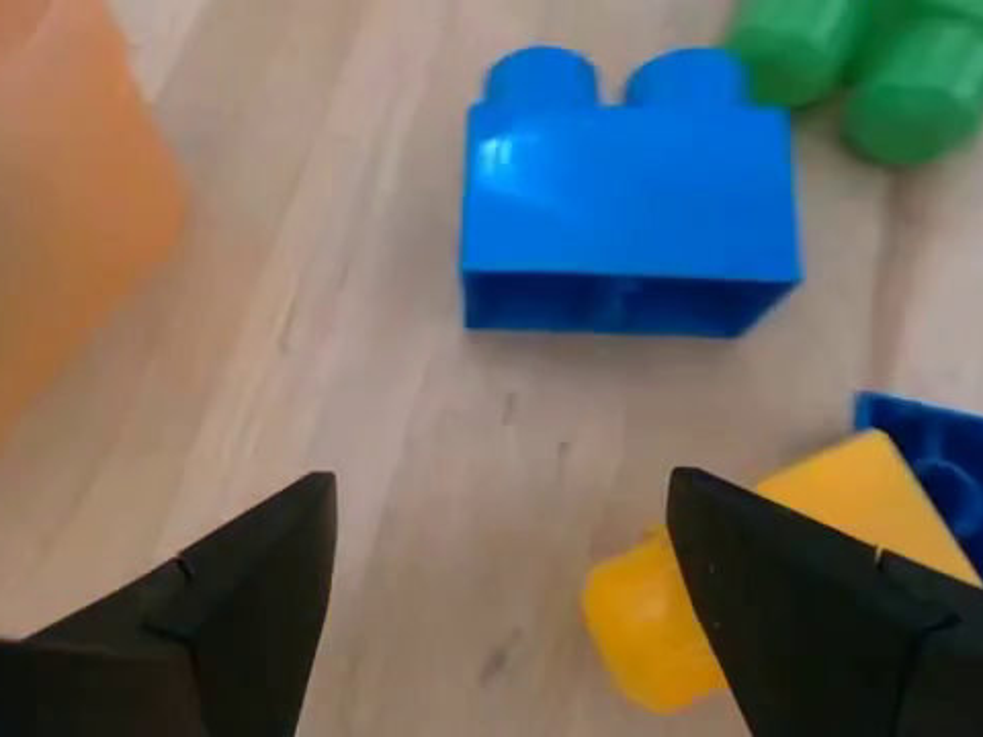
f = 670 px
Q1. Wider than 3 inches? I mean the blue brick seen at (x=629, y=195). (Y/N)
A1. N

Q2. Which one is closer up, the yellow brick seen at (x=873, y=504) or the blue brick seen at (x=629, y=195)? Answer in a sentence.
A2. Of the yellow brick seen at (x=873, y=504) and the blue brick seen at (x=629, y=195), the shallower in depth is the yellow brick.

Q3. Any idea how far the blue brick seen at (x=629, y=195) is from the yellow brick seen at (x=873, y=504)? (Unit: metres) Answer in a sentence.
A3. Going straight from the blue brick seen at (x=629, y=195) to the yellow brick seen at (x=873, y=504) covers 0.072 metres.

